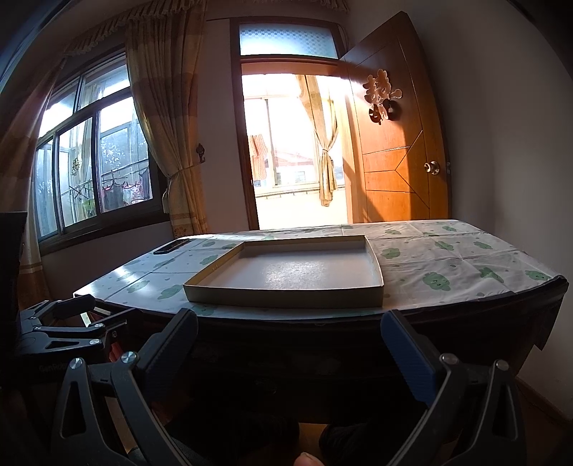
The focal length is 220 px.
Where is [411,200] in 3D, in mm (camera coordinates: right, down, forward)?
(644, -247, 1017)

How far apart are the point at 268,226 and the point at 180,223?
5.902 feet

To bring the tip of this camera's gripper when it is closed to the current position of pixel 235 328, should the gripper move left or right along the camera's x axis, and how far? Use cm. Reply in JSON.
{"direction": "left", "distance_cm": 7.1}

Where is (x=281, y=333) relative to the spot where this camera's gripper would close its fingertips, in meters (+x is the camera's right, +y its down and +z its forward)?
(-0.011, 0.070, 0.128)

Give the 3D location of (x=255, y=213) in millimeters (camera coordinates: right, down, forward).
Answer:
(-218, -220, 1411)

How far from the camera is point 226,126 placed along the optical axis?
47.55 inches

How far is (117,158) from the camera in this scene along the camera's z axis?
3.727 feet

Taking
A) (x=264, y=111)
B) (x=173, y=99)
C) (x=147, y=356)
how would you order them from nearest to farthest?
(x=147, y=356)
(x=173, y=99)
(x=264, y=111)

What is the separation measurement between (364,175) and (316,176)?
1736mm

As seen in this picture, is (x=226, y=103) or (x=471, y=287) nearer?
(x=471, y=287)

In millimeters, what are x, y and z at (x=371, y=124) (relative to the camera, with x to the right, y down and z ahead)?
(508, -759, 1141)

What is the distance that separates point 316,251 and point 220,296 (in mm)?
265

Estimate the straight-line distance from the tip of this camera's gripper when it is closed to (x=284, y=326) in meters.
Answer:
0.14

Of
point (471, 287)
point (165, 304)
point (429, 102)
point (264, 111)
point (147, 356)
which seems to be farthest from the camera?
point (264, 111)

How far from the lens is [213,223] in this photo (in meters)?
1.34

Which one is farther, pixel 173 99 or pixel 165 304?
pixel 173 99

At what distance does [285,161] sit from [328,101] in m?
1.17

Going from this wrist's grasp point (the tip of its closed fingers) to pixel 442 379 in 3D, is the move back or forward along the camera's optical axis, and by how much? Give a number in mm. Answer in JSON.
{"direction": "back", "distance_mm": 75}

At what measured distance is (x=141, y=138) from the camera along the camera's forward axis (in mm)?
1148

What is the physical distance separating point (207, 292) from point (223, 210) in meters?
1.11

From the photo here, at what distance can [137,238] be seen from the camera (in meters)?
1.19

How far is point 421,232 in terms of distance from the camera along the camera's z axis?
563 millimetres

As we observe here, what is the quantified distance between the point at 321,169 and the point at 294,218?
2.624 feet

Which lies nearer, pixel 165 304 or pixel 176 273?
pixel 165 304

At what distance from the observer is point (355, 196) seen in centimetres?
154.6

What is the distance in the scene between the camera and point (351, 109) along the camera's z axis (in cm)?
128.4

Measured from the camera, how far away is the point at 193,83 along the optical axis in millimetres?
1023
